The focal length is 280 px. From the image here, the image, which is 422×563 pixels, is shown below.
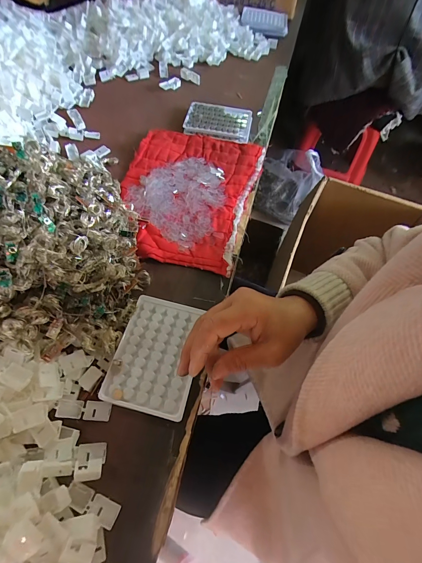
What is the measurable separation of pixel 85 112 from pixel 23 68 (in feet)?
0.414

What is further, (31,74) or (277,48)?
(277,48)

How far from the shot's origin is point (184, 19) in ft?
2.467

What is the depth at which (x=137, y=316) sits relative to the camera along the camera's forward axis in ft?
1.171

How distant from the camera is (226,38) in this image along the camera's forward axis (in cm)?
79.6

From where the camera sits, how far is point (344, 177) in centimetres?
137.8

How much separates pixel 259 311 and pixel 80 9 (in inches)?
34.24

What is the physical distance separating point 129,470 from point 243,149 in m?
0.541

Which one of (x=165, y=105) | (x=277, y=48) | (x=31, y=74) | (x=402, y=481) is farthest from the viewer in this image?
(x=277, y=48)

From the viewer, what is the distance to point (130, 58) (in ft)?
2.287

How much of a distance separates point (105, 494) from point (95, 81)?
2.603 feet

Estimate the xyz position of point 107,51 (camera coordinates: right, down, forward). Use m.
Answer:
(-0.245, -0.546, 0.669)

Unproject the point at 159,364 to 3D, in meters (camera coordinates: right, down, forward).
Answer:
(-0.060, 0.096, 0.328)

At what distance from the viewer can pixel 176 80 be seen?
26.11 inches

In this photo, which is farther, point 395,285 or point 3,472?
point 3,472

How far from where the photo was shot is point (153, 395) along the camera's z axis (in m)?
0.312

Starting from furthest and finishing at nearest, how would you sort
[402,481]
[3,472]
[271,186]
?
[271,186], [3,472], [402,481]

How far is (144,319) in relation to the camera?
1.164 feet

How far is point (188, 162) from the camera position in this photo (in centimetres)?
51.8

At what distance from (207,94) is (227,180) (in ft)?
1.145

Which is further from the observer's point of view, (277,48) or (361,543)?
(277,48)

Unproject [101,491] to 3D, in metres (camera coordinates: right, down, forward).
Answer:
(-0.108, 0.207, 0.278)

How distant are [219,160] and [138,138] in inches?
6.21
